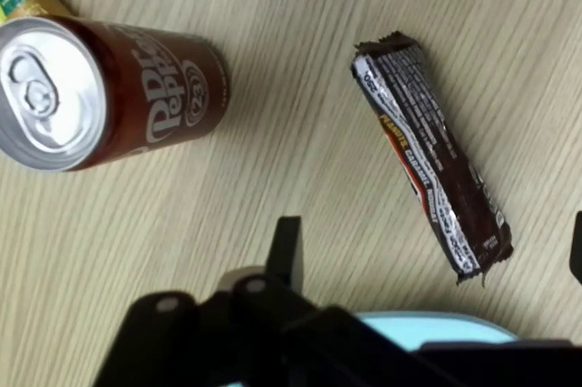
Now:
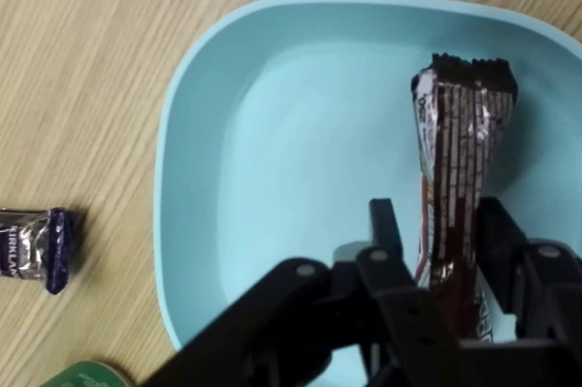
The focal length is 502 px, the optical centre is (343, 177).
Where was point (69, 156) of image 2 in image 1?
out of view
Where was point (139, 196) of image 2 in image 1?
out of view
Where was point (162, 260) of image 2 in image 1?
out of view
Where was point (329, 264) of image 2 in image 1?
out of view
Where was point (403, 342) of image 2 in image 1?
on the gripper
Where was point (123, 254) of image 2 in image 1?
out of view
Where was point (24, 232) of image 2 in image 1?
out of view
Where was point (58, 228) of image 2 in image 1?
out of view
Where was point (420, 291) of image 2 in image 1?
on the gripper
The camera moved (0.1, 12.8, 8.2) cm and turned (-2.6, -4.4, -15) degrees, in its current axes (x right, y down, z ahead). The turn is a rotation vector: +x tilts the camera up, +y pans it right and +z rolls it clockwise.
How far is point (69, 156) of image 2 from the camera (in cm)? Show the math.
Same point in image 1: out of view, so can't triangulate
Depth ≈ 26.6 cm
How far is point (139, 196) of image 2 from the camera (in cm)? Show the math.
Same point in image 1: out of view, so can't triangulate
Depth ≈ 25.7 cm
